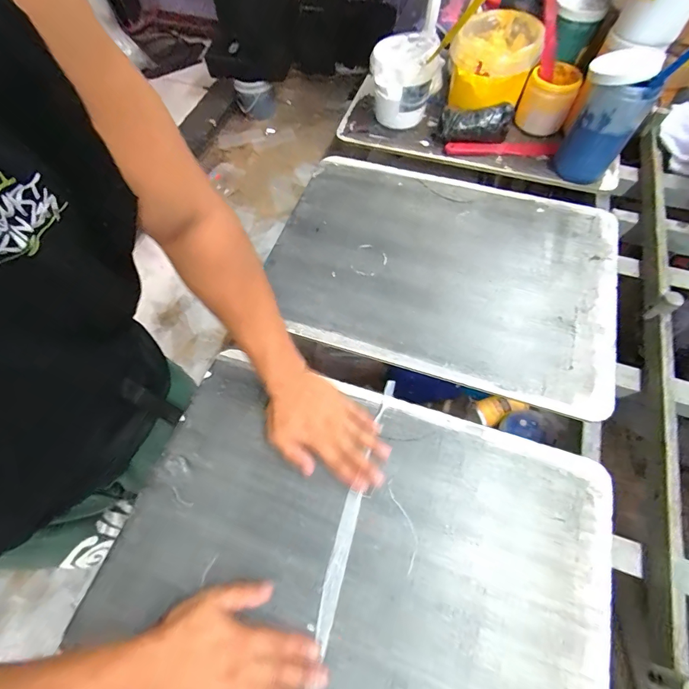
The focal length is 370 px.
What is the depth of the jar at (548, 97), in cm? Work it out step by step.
Endpoints: (563, 62), (529, 135)
Actual span ≈ 16.2 cm
Span in the image = √((563 - 529)² + (135 - 62)²) = 81 px
Depth = focal length × actual span / span in the image = 370 × 16.2 / 81 = 74.0 cm
